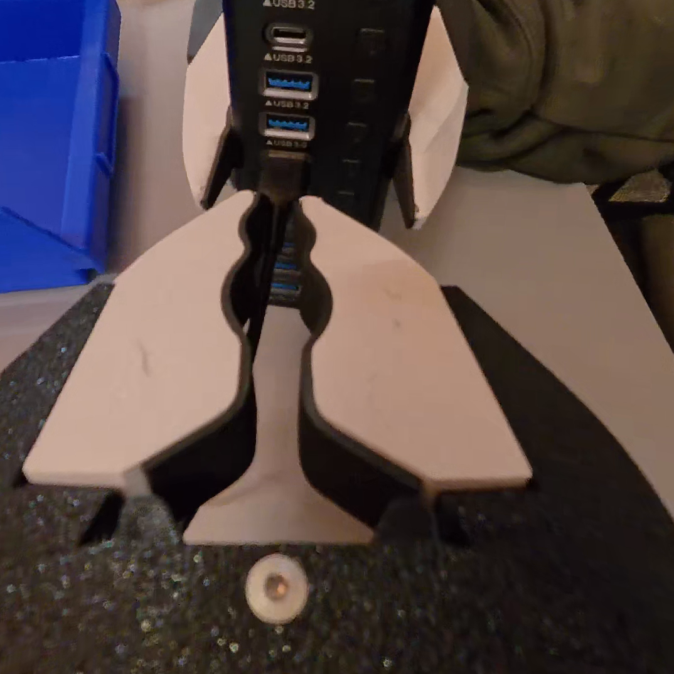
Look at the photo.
Query: Distance of pixel x=267, y=1 from the lens?
Result: 103 mm.
Query: Guess how far pixel x=2, y=342 is from the lens.
Result: 263 mm.
Query: depth from camera for pixel x=357, y=478
Result: 75 mm.
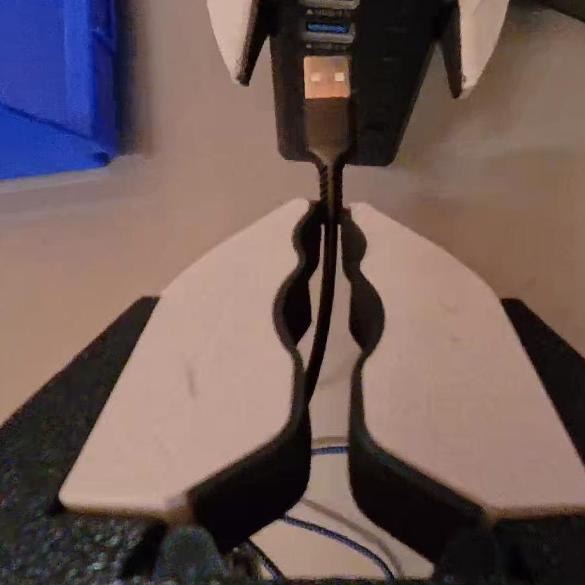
Query: Distance of pixel x=334, y=23 from the lens?
Result: 145 mm.
Query: Guess how far pixel x=155, y=300 is from the lens.
Result: 96 mm.
Query: depth from camera for pixel x=436, y=140
Result: 298 mm.
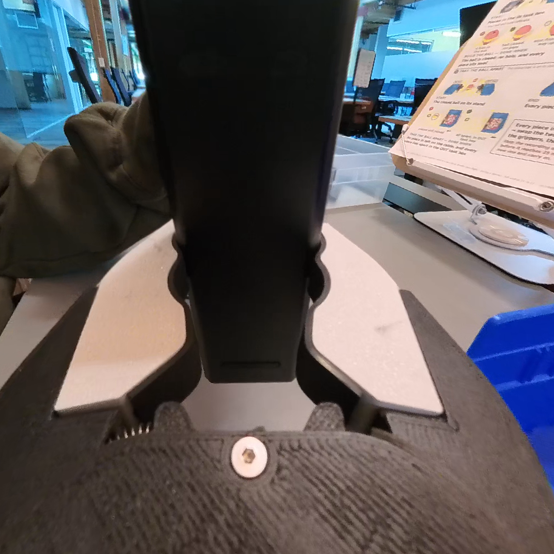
Query: Distance of pixel x=266, y=67 from the lens?
Result: 67 mm.
Query: Guess how far pixel x=120, y=215 is from the lens.
Result: 286 mm.
Query: depth from camera for pixel x=525, y=208
Result: 358 mm.
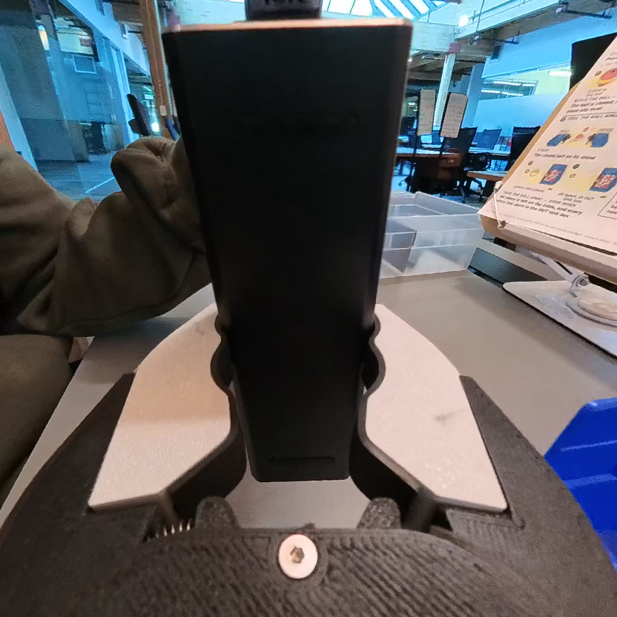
Query: Distance of pixel x=76, y=106 from the lens?
Result: 5014 mm.
Query: Guess how far pixel x=65, y=180 is from the lens.
Result: 4881 mm.
Query: depth from camera for pixel x=580, y=364
Result: 362 mm.
